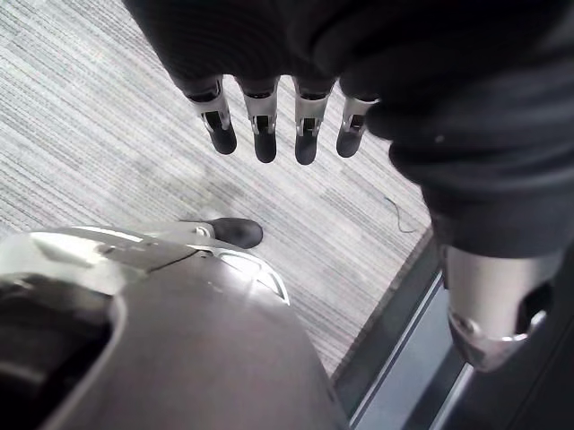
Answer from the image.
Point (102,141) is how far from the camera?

I'd say 49.8 centimetres.

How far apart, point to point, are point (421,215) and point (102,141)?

Best guess: 67.2 centimetres.

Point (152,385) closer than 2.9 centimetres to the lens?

no

